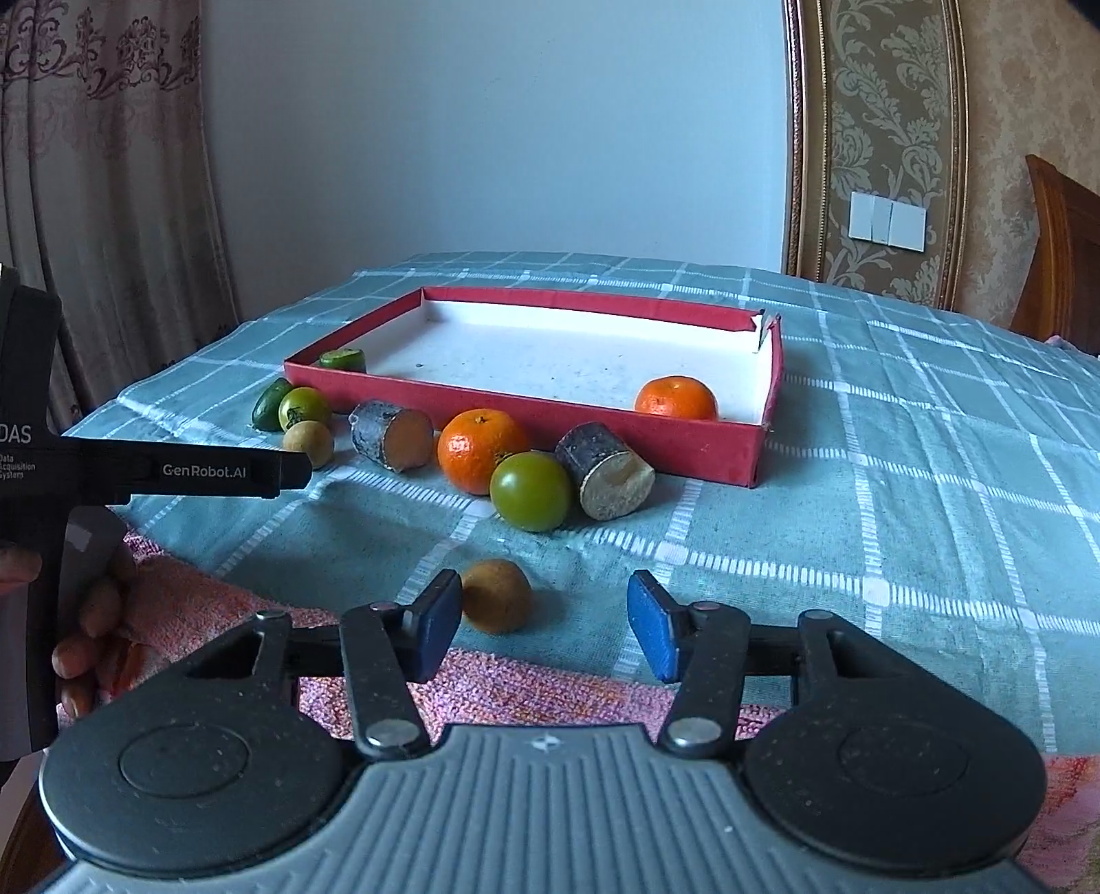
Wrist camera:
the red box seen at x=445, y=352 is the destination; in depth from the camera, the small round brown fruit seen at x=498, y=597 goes farther
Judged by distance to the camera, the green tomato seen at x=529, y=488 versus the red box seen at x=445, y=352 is closer.
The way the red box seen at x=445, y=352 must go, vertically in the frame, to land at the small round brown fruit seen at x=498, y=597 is down.
